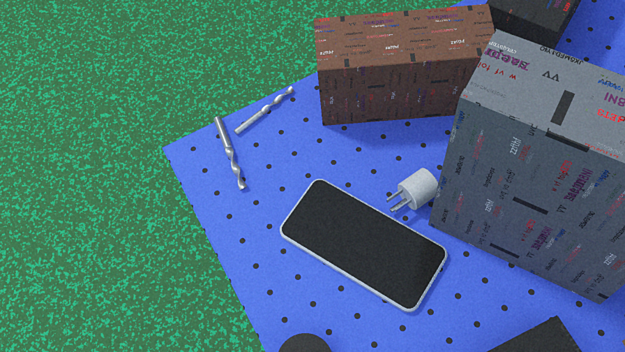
For the log: distance between the plug seen at 415,191 and point 94,91?
A. 679 millimeters
B. 1270 millimeters
=> B
Now find how far the phone seen at 364,244 is from the box seen at 398,62.
A. 77 millimeters
B. 35 millimeters
C. 167 millimeters
=> C
Where along the depth axis is the phone seen at 364,244, counting from the camera?
A. 298 millimeters
B. 149 millimeters
C. 74 millimeters
D. 596 millimeters
=> D
Depth to the plug seen at 415,191, please.
A. 2996 millimeters
B. 1019 millimeters
C. 594 millimeters
D. 1747 millimeters
=> C
How far would I have to move to get from point 434,3 to point 349,343 in a straight line?
A. 302 millimeters
B. 635 millimeters
C. 1332 millimeters
=> C
